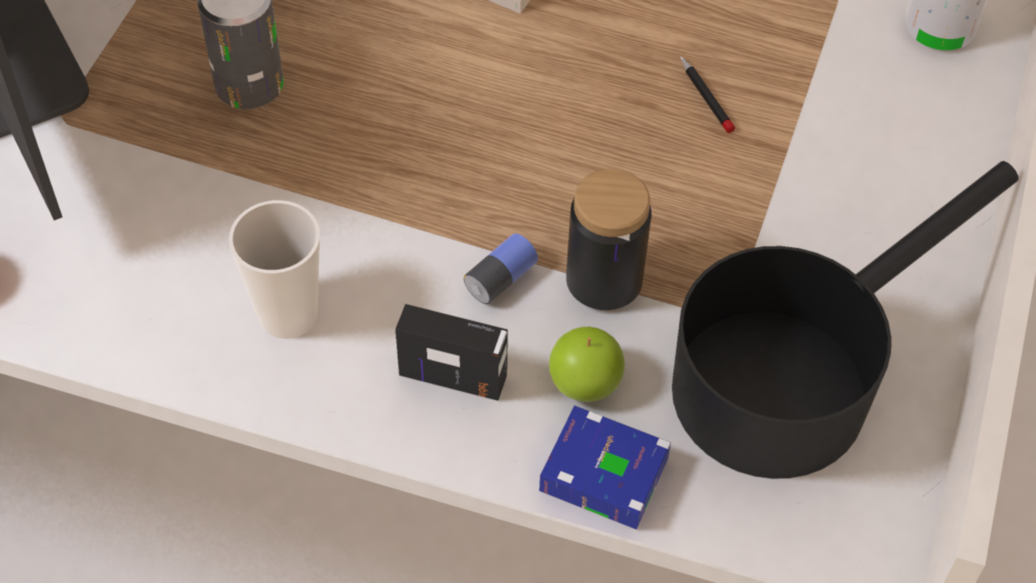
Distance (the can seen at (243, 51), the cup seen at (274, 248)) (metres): 0.21
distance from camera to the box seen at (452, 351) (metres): 1.37
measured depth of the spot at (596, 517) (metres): 1.36
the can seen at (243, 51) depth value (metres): 1.52
